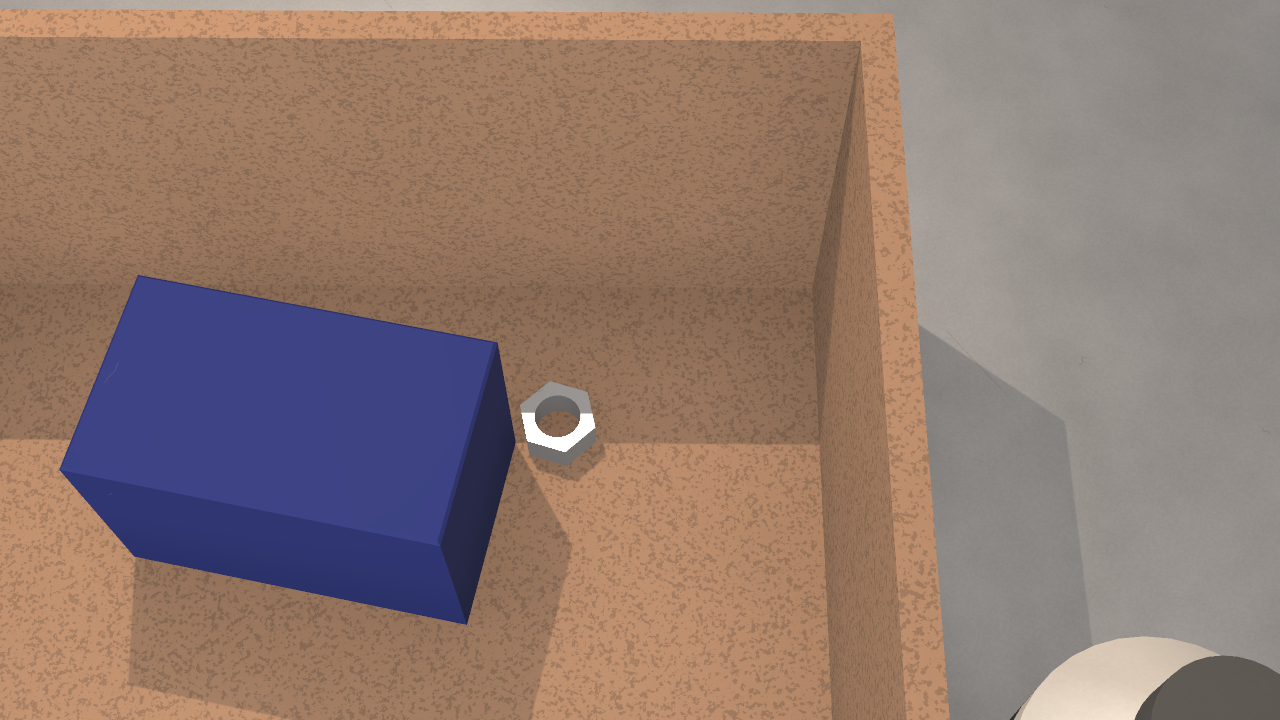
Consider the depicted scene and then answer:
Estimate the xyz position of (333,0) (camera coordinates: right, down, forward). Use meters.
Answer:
(-0.101, -0.119, 0.520)

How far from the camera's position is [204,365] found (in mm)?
386

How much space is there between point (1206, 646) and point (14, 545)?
32.5 cm

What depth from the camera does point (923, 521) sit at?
311 mm

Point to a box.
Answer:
(297, 447)

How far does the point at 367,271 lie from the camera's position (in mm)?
461

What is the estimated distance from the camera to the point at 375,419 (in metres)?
0.380

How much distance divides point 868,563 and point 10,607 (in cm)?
23.5

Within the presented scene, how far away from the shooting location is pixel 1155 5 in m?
0.518

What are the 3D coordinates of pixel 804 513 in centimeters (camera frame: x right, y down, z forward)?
(4.6, 4.2, 43.6)

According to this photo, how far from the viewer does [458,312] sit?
0.465 meters

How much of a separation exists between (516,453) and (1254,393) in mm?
213

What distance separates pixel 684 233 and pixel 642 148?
4.3 cm

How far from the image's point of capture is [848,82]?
1.238 feet

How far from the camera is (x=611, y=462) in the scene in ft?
1.454

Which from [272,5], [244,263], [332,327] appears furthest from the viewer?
[272,5]

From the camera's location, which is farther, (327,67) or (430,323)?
(430,323)

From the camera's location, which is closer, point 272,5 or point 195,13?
point 195,13
